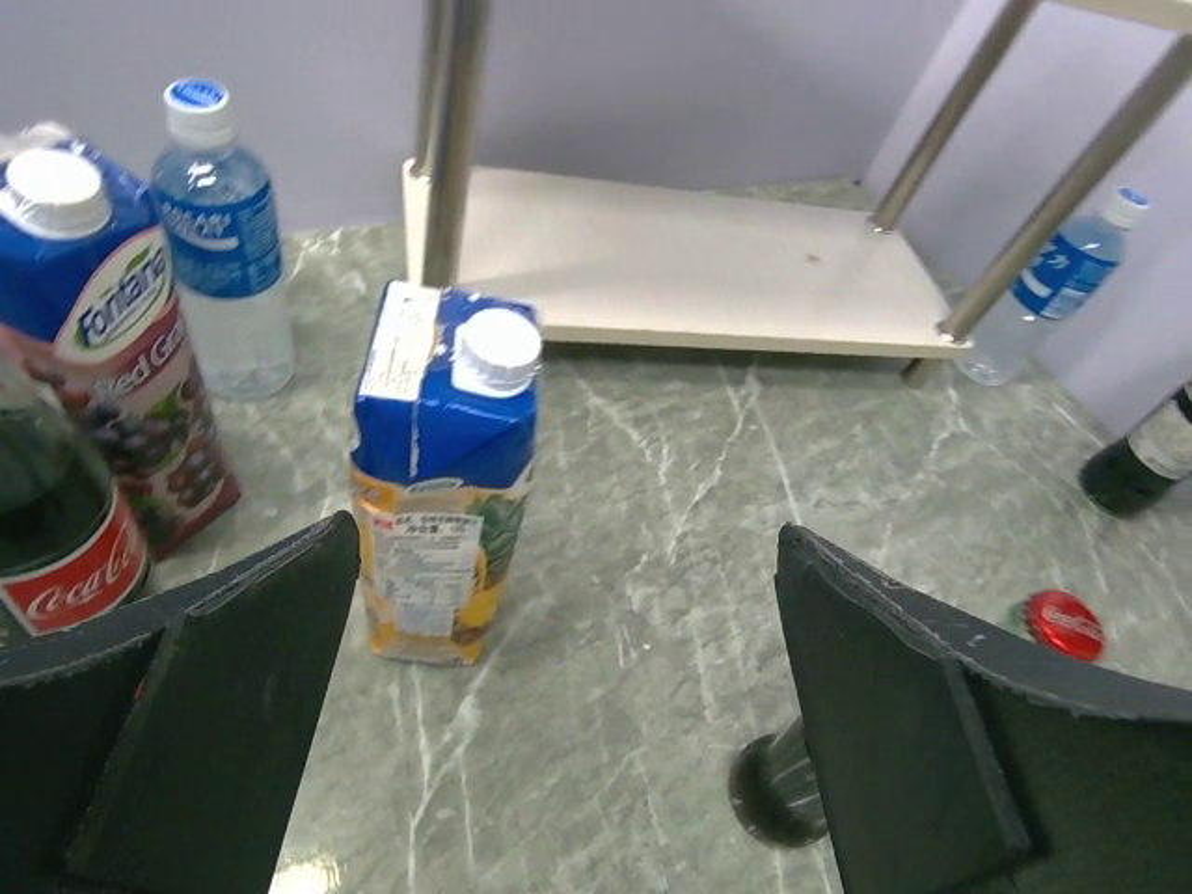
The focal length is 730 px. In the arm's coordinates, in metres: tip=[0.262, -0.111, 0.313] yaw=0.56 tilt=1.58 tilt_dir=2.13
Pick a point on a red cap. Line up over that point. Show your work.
Red cap: pixel (1062, 623)
Going straight down, the gripper lands at: (443, 850)
Gap right in the picture ~ 0.185 m
Gap up in the picture ~ 0.033 m
Picture right, in the arm's axes = (cos(yaw), sin(yaw)) = (cos(0.56), sin(0.56)) = (0.847, 0.531)
Picture up, in the arm's axes = (-sin(yaw), cos(yaw)) = (-0.531, 0.847)
Move = gap right * picture right + gap up * picture up = 0.185 * (0.847, 0.531) + 0.033 * (-0.531, 0.847) = (0.139, 0.126) m
New position = tip + move = (0.262, -0.111) + (0.139, 0.126) = (0.401, 0.015) m
Length of the move = sqrt(0.139**2 + 0.126**2) = 0.188 m
Lined up to begin with (within 0.02 m)? 0.188 >= 0.02, so no
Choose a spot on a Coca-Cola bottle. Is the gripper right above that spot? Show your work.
Coca-Cola bottle: pixel (71, 544)
Going straight down, the gripper lands at: (443, 850)
Gap right in the picture ~ -0.152 m
Gap up in the picture ~ 0.054 m
Picture right, in the arm's axes = (cos(yaw), sin(yaw)) = (cos(0.56), sin(0.56)) = (0.847, 0.531)
Picture up, in the arm's axes = (-sin(yaw), cos(yaw)) = (-0.531, 0.847)
Move = gap right * picture right + gap up * picture up = -0.152 * (0.847, 0.531) + 0.054 * (-0.531, 0.847) = (-0.157, -0.035) m
New position = tip + move = (0.262, -0.111) + (-0.157, -0.035) = (0.105, -0.146) m
Length of the move = sqrt((-0.157)**2 + (-0.035)**2) = 0.161 m
Lined up (within 0.02 m)? 0.161 >= 0.02, so no
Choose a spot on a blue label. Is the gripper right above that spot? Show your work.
Blue label: pixel (226, 246)
Going straight down, the gripper lands at: (443, 850)
Gap right in the picture ~ -0.173 m
Gap up in the picture ~ 0.269 m
Picture right, in the arm's axes = (cos(yaw), sin(yaw)) = (cos(0.56), sin(0.56)) = (0.847, 0.531)
Picture up, in the arm's axes = (-sin(yaw), cos(yaw)) = (-0.531, 0.847)
Move = gap right * picture right + gap up * picture up = -0.173 * (0.847, 0.531) + 0.269 * (-0.531, 0.847) = (-0.289, 0.136) m
New position = tip + move = (0.262, -0.111) + (-0.289, 0.136) = (-0.027, 0.025) m
Length of the move = sqrt((-0.289)**2 + 0.136**2) = 0.319 m
Lined up (within 0.02 m)? 0.319 >= 0.02, so no
